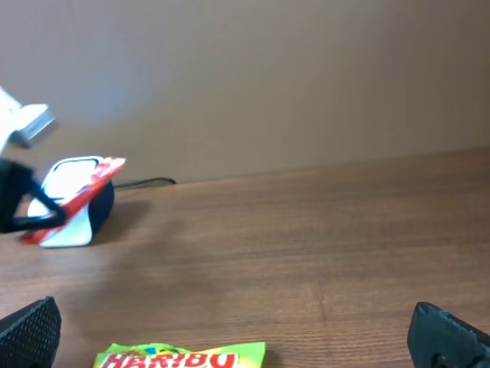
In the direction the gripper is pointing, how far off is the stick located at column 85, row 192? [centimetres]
36.2 cm
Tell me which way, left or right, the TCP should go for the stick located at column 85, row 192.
left
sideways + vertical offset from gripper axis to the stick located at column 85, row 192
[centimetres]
left 20.0 cm, down 13.9 cm
